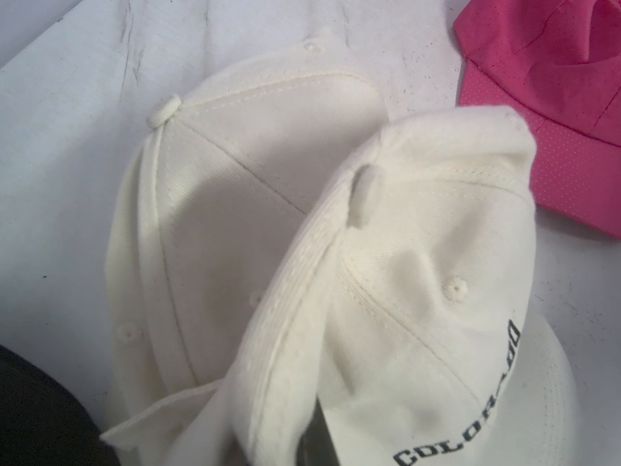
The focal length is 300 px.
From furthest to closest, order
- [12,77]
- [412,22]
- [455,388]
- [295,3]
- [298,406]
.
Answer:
[412,22], [295,3], [12,77], [455,388], [298,406]

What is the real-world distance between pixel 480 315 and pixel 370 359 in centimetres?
4.8

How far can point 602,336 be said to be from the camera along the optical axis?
22.7 centimetres

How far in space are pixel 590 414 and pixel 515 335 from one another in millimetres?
144

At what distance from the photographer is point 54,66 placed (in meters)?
0.20

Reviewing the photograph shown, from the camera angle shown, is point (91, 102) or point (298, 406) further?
point (91, 102)

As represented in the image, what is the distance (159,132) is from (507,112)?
0.458ft

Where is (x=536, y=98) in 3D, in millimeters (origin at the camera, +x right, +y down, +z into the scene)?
(184, -102, 255)

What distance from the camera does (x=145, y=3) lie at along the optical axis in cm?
23.3

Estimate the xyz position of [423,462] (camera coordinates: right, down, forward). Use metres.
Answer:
(0.044, 0.084, 0.118)

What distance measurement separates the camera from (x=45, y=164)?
7.11 inches

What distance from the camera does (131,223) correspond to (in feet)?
0.37

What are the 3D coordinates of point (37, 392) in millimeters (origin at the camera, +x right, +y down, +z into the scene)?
(-120, 65, 124)

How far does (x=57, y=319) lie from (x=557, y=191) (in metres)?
0.34

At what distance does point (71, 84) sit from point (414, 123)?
0.762 ft

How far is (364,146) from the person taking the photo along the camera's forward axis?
0.09 metres

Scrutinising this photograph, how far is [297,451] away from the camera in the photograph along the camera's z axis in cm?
6.4

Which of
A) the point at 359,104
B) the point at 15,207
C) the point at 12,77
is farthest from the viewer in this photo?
the point at 12,77

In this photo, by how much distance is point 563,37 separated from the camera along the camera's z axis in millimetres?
250

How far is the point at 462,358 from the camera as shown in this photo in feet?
0.35

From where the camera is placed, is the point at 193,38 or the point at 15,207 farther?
the point at 193,38

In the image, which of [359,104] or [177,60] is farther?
[177,60]

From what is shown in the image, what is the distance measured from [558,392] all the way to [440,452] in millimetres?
148
